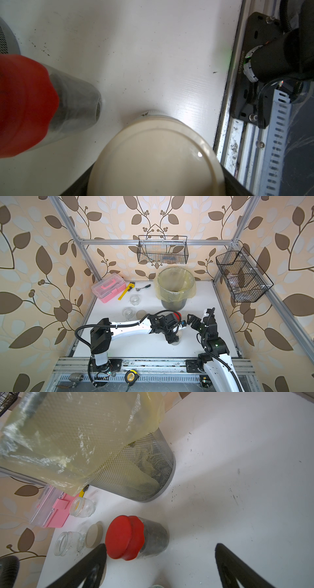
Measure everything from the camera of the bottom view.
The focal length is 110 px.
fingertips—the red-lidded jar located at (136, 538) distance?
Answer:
9.8 cm
